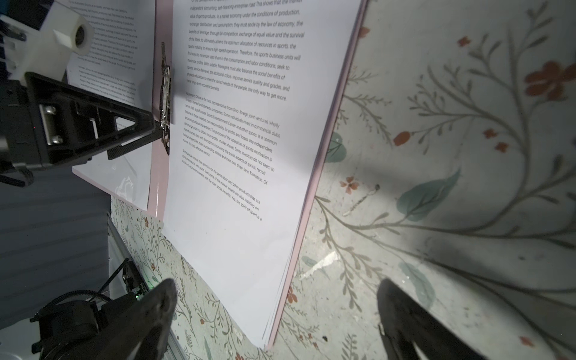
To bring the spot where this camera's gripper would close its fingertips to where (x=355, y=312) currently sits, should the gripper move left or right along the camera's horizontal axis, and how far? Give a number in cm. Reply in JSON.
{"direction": "right", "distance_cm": 5.2}

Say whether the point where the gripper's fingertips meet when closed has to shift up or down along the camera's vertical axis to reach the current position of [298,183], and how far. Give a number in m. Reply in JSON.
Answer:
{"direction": "up", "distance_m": 0.045}

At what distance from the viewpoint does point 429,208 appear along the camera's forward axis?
103 millimetres

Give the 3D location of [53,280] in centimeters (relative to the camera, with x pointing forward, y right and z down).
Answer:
(55.0, -61.5, 27.0)

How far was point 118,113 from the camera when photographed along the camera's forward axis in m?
0.18

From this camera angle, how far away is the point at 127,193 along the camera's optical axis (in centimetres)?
34.1

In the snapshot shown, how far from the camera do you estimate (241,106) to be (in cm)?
18.0

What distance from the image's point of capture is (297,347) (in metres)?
0.17

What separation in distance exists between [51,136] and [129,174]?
0.648 ft

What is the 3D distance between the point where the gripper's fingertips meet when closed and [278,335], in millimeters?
119

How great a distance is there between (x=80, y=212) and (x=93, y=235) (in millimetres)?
83

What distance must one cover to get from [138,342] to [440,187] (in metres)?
0.14

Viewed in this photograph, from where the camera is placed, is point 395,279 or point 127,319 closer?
point 127,319

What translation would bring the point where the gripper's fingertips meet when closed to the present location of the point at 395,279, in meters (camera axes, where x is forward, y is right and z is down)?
(0.022, 0.068, 0.006)

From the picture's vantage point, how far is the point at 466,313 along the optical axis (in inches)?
3.82

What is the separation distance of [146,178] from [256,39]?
0.27m

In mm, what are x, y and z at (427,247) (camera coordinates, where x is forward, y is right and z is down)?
(105, 78, 35)

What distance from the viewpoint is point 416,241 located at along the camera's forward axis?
0.354 ft

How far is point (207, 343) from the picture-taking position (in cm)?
26.5

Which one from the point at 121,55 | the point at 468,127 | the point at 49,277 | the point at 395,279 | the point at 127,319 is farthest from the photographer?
the point at 49,277

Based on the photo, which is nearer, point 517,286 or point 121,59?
point 517,286

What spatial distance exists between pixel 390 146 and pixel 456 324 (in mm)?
89

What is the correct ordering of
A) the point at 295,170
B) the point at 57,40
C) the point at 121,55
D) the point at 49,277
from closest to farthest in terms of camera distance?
the point at 295,170 → the point at 57,40 → the point at 121,55 → the point at 49,277

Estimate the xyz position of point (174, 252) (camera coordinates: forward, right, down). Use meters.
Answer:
(0.307, -0.158, 0.109)

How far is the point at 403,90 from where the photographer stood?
0.347 ft

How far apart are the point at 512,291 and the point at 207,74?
0.25 metres

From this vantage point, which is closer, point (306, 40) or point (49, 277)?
point (306, 40)
